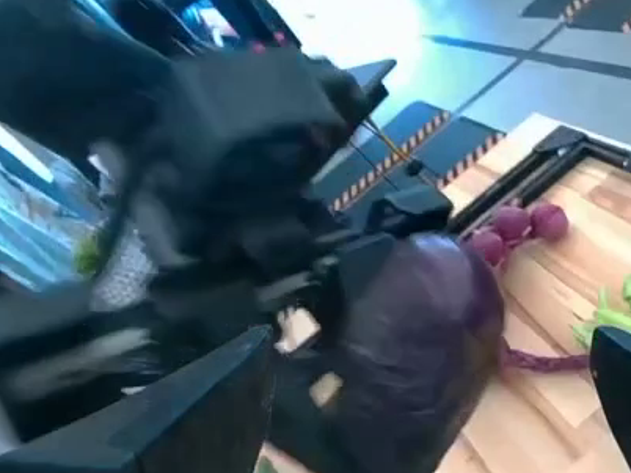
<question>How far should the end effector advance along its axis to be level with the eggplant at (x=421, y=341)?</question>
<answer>That'd be 5.0 cm.</answer>
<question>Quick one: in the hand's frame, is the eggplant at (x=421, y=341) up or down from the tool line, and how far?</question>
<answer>Move 2.8 cm down.</answer>
